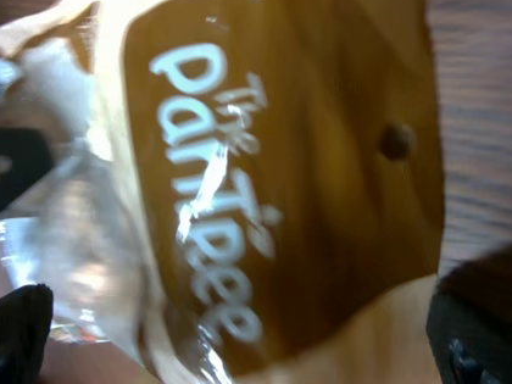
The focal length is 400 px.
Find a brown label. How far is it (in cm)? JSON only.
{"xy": [279, 60], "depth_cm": 8.9}
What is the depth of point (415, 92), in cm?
8.4
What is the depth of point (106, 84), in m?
0.112
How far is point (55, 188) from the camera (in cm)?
13.8
